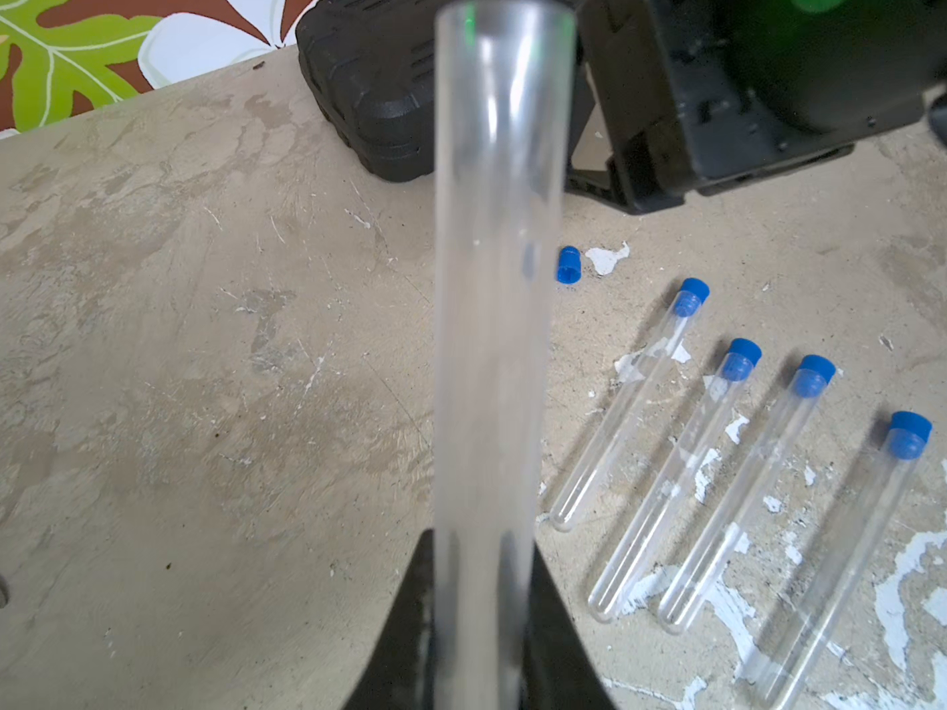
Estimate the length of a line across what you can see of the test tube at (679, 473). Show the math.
True size ~ 15.9 cm
Edges: (598, 618), (754, 343)
Size in pixels = sqrt((754 - 598)**2 + (618 - 343)**2) = 316 px
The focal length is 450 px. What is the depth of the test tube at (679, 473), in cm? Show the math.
Distance from the camera = focal length * true size / size in pixels = 450 * 15.9 / 316 = 22.6 cm
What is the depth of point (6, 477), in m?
0.242
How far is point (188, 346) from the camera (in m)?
0.276
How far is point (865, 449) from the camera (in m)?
0.242
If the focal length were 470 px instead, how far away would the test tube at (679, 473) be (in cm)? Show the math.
Distance from the camera = focal length * true size / size in pixels = 470 * 15.9 / 316 = 23.6 cm
